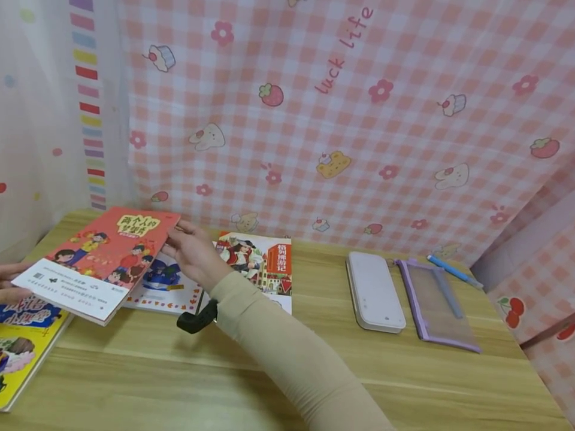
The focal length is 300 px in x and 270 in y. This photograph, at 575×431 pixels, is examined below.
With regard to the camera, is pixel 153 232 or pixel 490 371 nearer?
pixel 153 232

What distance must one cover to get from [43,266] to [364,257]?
0.620m

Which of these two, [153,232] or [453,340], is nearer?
[153,232]

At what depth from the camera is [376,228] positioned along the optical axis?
2.412 feet

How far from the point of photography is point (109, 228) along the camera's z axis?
1.759 ft

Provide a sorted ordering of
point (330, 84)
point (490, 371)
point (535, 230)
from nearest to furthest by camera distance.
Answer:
point (330, 84), point (490, 371), point (535, 230)

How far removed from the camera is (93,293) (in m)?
0.429

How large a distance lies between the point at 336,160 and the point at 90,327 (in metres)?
0.555

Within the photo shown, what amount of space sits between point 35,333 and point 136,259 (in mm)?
187

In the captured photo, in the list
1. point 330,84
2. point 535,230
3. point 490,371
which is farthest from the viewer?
point 535,230

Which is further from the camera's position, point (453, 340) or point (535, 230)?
point (535, 230)

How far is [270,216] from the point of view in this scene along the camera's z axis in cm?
71.8

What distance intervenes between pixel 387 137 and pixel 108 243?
0.557 m

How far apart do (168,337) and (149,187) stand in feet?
1.095

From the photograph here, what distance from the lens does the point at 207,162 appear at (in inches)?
24.27

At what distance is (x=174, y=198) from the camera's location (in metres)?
0.678

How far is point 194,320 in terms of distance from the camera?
1.403 ft

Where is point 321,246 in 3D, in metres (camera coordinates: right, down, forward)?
(0.085, 0.087, 0.762)

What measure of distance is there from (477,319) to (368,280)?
0.796 ft

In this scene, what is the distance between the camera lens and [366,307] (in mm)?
600

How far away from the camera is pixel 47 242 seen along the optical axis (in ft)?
1.949

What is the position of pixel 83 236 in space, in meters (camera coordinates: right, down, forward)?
(-0.367, 0.041, 0.508)

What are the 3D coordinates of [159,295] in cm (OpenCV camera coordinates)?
(-23.8, 16.5, 54.0)
